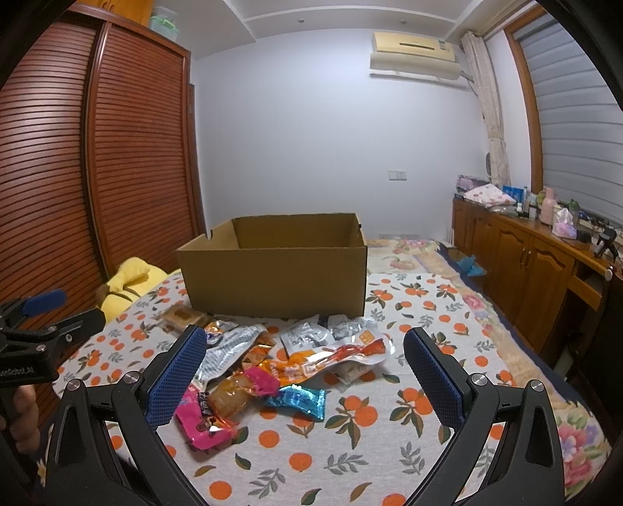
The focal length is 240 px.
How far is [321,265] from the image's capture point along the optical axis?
332mm

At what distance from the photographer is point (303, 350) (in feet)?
0.96

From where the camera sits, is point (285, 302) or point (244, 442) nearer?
point (244, 442)

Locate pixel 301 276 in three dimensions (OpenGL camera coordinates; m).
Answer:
(-0.004, -0.026, -0.343)

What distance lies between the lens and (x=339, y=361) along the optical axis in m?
0.26

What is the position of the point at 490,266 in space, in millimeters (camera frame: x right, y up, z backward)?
(1371, -66, -1386)

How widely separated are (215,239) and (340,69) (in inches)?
84.21

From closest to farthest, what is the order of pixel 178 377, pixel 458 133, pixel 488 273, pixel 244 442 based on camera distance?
pixel 178 377 → pixel 244 442 → pixel 488 273 → pixel 458 133

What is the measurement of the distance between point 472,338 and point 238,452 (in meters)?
0.34

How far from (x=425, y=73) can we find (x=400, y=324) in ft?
7.91

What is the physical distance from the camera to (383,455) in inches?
6.10

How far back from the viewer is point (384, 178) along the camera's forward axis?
6.640 ft

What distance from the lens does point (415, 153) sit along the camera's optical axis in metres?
1.89

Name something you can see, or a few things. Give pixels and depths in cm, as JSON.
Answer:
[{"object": "pink packet", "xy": [203, 422], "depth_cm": 17.6}, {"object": "red-orange pouch", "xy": [331, 356], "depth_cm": 27.2}, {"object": "floral blanket", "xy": [409, 253], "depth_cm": 132.2}, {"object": "blue candy packet", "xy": [298, 401], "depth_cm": 21.4}, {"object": "open cardboard box", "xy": [277, 269], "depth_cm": 34.3}]

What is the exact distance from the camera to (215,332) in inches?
12.87

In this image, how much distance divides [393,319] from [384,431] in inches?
7.79

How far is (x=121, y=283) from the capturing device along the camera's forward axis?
23.72 inches

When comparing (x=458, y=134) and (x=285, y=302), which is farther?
(x=458, y=134)
